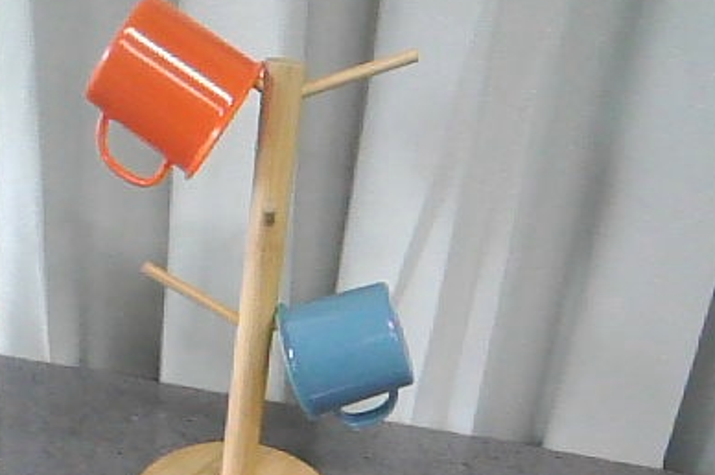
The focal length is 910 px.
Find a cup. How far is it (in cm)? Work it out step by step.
Position in the image: (172, 81)
Endpoints: (100, 60), (217, 137)
Size in the image = √((217 - 100)² + (137 - 60)²) = 140 px
Real size ≈ 6.8 cm
Distance = focal length × real size / size in the image = 910 × 6.8 / 140 = 44.2 cm
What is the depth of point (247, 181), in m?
0.642
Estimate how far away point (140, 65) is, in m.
0.456
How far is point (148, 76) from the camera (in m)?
0.458
